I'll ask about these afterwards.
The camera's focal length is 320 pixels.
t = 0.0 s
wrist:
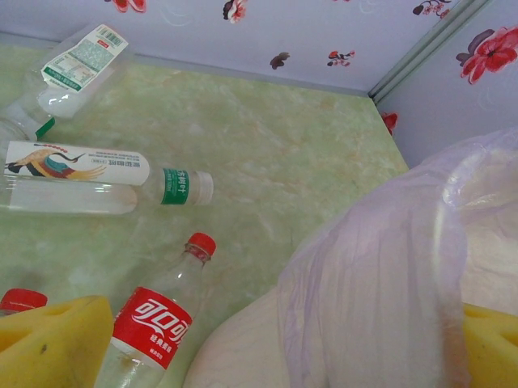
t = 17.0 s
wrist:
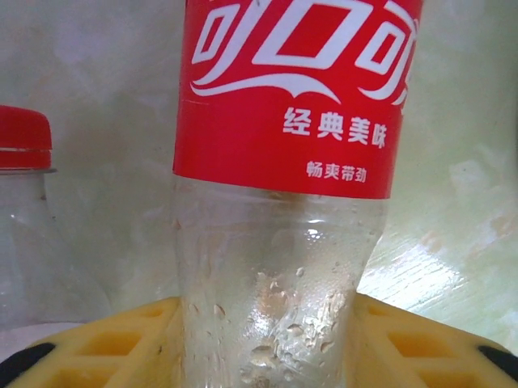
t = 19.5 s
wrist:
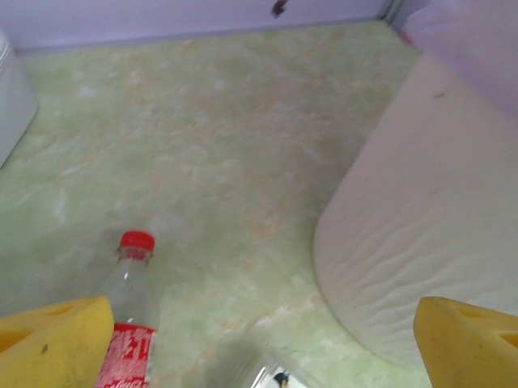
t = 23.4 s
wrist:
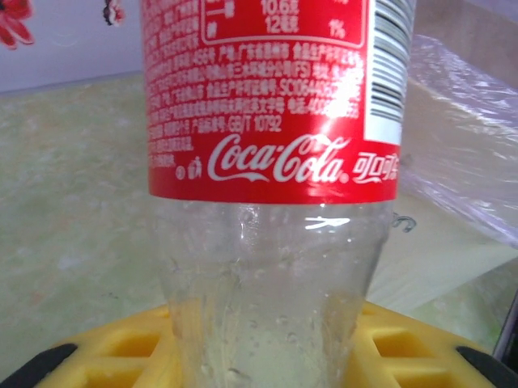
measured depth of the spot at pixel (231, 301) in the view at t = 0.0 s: 36.6 cm
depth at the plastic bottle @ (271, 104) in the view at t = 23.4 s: 5.8 cm
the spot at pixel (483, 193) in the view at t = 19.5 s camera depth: 14.9 cm
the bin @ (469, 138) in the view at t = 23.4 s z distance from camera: 12.5 cm
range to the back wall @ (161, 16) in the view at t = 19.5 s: 51.3 cm
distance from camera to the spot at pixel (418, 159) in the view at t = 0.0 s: 73.3 cm
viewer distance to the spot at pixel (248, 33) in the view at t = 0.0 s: 53.2 cm
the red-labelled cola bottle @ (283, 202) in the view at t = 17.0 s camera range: 7.0 cm
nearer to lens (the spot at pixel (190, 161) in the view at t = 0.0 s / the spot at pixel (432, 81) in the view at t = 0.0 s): the spot at pixel (190, 161) in the view at t = 0.0 s
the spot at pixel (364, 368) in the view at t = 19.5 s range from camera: 30.7 cm
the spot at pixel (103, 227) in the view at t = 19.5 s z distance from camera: 32.6 cm
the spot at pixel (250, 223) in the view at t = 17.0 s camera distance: 7.2 cm
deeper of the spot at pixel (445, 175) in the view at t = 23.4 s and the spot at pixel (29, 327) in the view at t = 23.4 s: the spot at pixel (29, 327) in the view at t = 23.4 s
